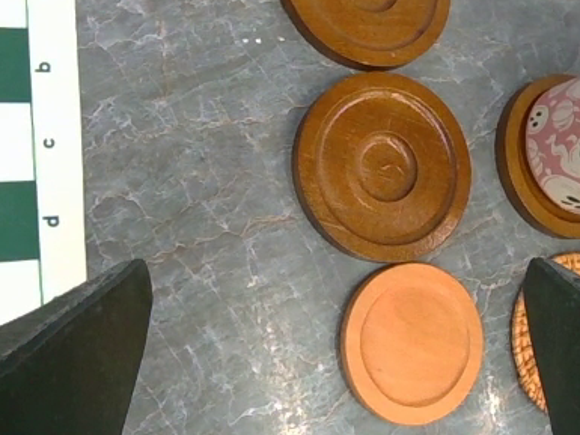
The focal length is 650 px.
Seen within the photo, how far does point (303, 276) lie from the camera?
1.162 feet

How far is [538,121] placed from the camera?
38.4cm

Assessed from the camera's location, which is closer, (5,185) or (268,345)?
(5,185)

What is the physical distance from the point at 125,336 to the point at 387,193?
9.97 inches

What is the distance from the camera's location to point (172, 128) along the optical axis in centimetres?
34.0

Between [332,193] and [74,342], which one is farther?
[332,193]

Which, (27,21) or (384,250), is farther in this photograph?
(384,250)

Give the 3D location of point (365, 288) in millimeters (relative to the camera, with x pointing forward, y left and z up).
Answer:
(358, -42, -39)

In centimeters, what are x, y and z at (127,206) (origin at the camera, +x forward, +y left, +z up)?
(32.8, 7.9, 0.6)

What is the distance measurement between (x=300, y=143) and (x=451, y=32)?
135 mm

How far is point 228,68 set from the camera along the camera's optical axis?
1.155 feet

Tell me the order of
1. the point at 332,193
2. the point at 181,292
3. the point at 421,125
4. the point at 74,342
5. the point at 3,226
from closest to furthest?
1. the point at 74,342
2. the point at 3,226
3. the point at 181,292
4. the point at 332,193
5. the point at 421,125

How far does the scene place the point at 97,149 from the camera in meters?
0.327

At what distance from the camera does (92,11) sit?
0.333 m

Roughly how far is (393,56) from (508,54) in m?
0.093

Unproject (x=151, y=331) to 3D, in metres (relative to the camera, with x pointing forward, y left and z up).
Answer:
(0.326, 0.066, -0.055)

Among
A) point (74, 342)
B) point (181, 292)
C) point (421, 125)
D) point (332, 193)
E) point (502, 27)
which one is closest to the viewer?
point (74, 342)

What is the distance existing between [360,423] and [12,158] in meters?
0.222

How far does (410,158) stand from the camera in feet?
1.232

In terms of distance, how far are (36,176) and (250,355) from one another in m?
0.136

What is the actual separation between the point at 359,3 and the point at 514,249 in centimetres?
17.9

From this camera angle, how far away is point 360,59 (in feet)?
1.207

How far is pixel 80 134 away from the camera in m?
0.324
